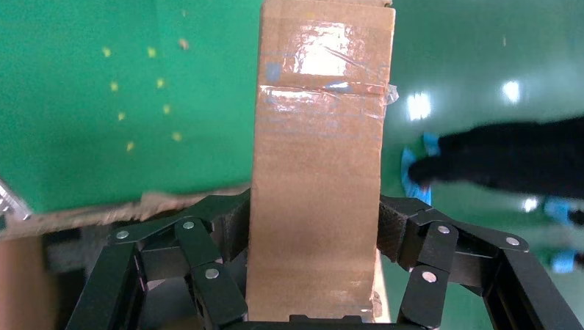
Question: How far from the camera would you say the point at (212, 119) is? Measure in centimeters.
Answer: Roughly 55.2 cm.

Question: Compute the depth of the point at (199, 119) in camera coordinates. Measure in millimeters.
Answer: Roughly 546 mm.

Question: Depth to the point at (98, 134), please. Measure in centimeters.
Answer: Roughly 49.9 cm.

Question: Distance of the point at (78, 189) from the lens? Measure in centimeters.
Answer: Roughly 48.7 cm.

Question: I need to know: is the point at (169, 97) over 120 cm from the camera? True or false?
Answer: False.

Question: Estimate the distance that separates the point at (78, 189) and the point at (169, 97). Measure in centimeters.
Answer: Roughly 20.0 cm.

